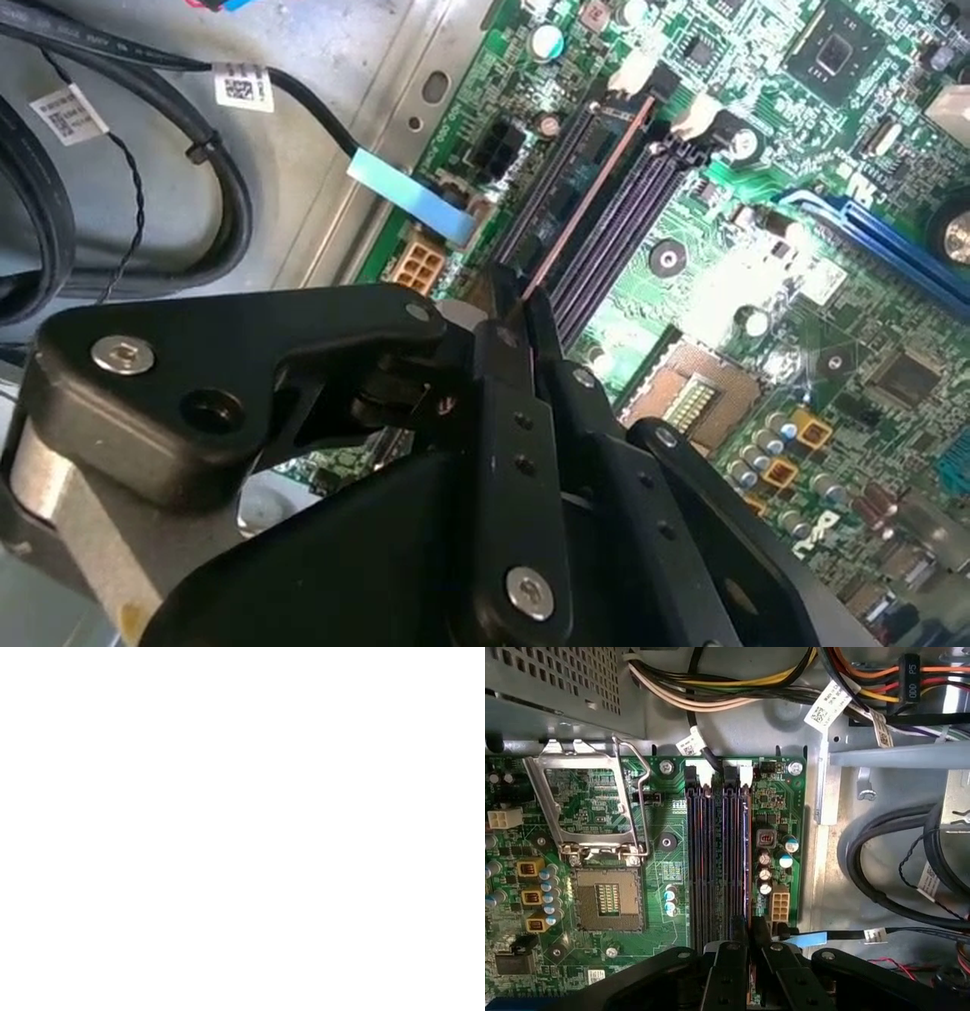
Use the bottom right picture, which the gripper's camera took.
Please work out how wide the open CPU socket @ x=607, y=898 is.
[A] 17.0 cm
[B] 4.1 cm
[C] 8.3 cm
[B]
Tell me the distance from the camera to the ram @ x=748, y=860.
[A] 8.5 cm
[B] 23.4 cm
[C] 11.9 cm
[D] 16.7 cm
[D]
